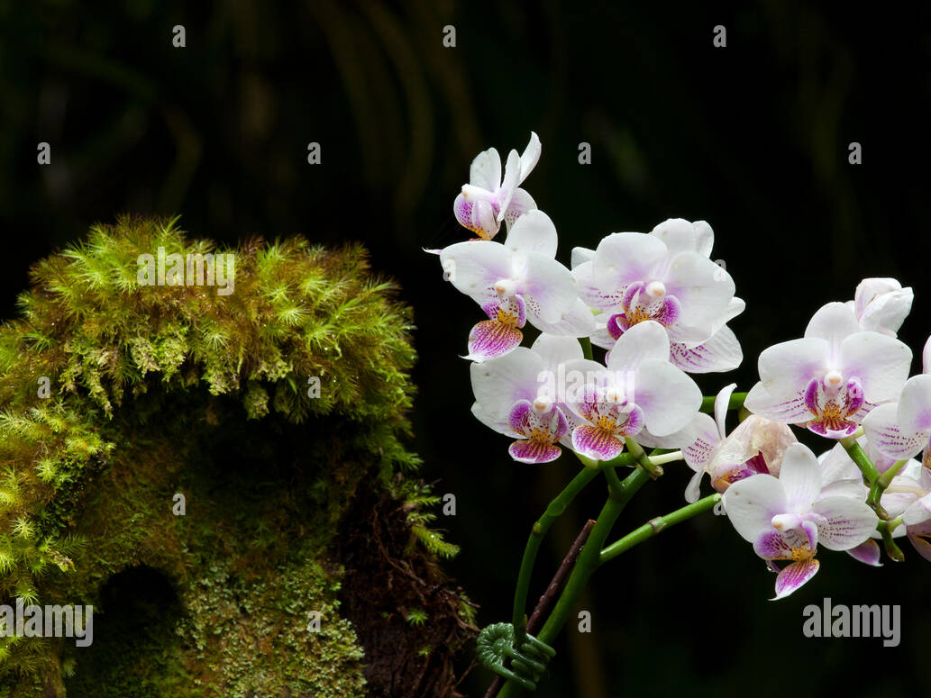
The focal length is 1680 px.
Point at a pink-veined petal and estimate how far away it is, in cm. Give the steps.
Pixel: (791, 376)
Endpoints: (774, 418), (807, 338)
Apparent span = sqrt((807 - 774)^2 + (418 - 338)^2) = 87 px
Actual span: about 2.6 cm
Depth = focal length * actual span / apparent span = 1680 * 2.6 / 87 = 50.2 cm
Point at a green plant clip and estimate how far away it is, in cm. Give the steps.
Pixel: (514, 655)
Endpoints: (477, 638), (543, 670)
Apparent span = sqrt((543 - 477)^2 + (670 - 638)^2) = 73 px
Actual span: about 2.4 cm
Depth = focal length * actual span / apparent span = 1680 * 2.4 / 73 = 55.2 cm
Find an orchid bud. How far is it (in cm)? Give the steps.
Pixel: (750, 451)
Endpoints: (711, 477), (789, 427)
Apparent span = sqrt((789 - 711)^2 + (477 - 427)^2) = 93 px
Actual span: about 2.9 cm
Depth = focal length * actual span / apparent span = 1680 * 2.9 / 93 = 52.4 cm
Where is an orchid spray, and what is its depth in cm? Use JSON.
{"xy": [671, 420], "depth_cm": 50.8}
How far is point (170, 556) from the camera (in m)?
0.569
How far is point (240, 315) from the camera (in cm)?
56.9
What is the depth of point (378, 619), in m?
0.583
